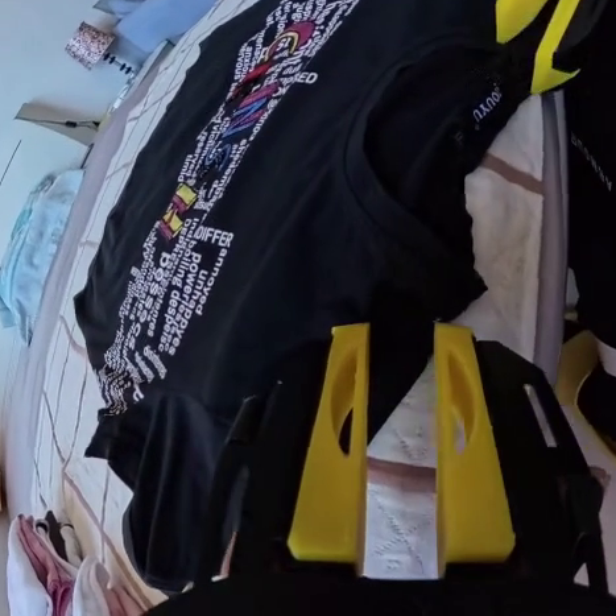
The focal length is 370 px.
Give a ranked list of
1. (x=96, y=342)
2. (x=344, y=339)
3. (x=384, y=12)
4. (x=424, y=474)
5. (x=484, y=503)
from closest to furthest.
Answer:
(x=484, y=503) < (x=344, y=339) < (x=424, y=474) < (x=384, y=12) < (x=96, y=342)

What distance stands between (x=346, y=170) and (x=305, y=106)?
105 mm

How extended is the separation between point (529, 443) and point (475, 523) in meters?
0.024

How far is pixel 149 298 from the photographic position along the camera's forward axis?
37.7 cm

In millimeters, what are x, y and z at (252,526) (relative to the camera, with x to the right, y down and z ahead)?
(-12, 42, 65)

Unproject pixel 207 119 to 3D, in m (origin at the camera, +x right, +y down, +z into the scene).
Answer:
(-0.135, -0.237, 0.438)

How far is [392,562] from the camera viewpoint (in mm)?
161

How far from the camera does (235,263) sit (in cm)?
27.6

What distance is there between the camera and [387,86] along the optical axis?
8.79 inches

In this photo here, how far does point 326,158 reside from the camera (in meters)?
0.242

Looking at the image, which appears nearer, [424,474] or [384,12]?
[424,474]

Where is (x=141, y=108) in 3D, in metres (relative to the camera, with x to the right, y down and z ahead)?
(-0.499, -0.568, 0.952)

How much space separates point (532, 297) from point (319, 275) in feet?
0.414

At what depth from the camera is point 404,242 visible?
187 mm

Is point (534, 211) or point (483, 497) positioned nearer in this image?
point (483, 497)

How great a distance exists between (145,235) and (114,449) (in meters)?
0.268

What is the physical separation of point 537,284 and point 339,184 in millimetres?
136

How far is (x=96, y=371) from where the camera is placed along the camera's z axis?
0.458 m

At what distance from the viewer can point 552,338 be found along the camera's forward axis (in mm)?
190

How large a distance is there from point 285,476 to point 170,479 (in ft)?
0.658

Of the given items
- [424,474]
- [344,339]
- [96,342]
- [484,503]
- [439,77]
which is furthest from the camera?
[96,342]

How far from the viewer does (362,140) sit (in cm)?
21.6

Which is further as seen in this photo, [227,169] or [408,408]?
[227,169]
